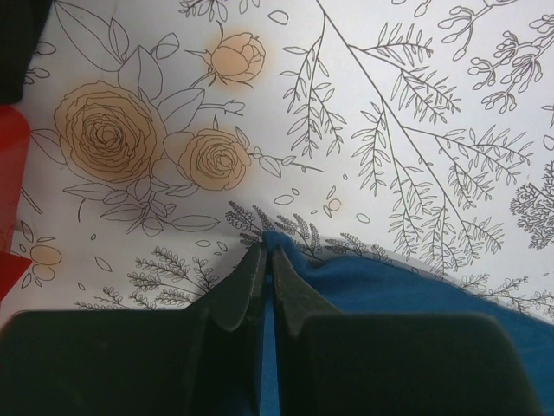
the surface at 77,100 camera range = 122 mm
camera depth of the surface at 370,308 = 179 mm
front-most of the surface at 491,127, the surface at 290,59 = the surface at 290,59
